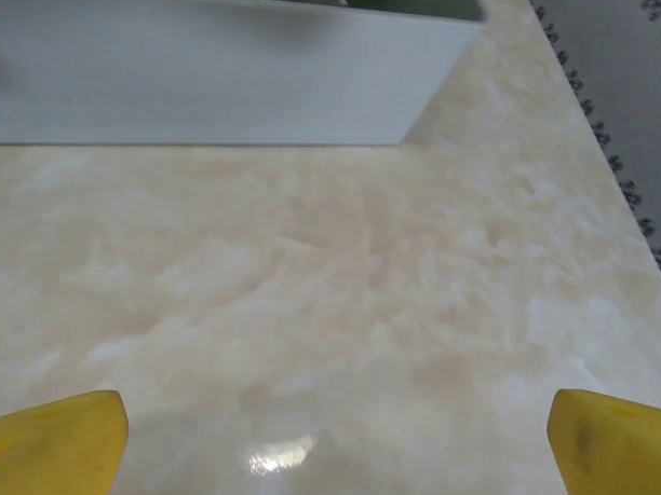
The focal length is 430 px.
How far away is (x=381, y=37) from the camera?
6.45 inches

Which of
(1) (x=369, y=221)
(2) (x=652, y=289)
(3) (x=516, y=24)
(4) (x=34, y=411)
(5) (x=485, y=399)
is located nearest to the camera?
(4) (x=34, y=411)

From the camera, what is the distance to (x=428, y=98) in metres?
0.204

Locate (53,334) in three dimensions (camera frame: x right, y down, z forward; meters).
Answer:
(-0.098, 0.031, 0.149)

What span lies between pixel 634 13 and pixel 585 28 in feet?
0.135

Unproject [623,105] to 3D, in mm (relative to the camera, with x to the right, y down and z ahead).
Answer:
(233, -113, 332)

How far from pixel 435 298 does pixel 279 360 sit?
0.262 feet

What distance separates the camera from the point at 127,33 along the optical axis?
14.2 cm

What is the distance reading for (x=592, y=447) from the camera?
0.258 ft

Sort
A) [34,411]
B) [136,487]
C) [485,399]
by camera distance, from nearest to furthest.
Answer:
[34,411] < [136,487] < [485,399]

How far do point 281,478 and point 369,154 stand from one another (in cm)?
15.8

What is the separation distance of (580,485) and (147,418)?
130 mm

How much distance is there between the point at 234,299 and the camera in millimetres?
173

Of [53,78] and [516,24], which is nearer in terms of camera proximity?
[53,78]

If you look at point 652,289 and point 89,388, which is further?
point 652,289

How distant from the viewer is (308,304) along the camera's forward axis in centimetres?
18.1

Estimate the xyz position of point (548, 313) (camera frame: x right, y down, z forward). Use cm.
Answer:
(11.2, 3.4, 21.5)

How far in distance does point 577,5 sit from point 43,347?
1.522 feet

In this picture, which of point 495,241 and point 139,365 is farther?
point 495,241

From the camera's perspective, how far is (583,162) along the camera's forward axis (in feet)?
0.913

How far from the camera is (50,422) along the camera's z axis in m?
0.075

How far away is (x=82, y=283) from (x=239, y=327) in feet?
0.198

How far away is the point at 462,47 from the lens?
17.6 cm
